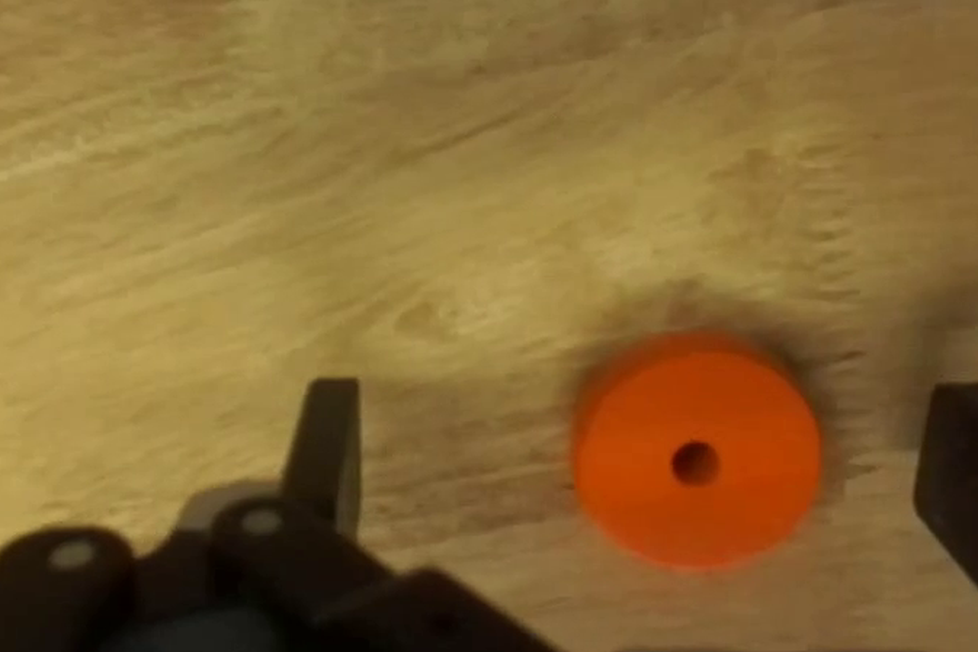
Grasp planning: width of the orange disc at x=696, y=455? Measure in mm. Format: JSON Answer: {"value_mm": 37}
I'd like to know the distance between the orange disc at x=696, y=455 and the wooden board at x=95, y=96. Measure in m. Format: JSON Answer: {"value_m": 0.11}
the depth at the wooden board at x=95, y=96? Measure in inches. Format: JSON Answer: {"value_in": 7}
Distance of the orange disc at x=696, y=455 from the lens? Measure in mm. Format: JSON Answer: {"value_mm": 167}
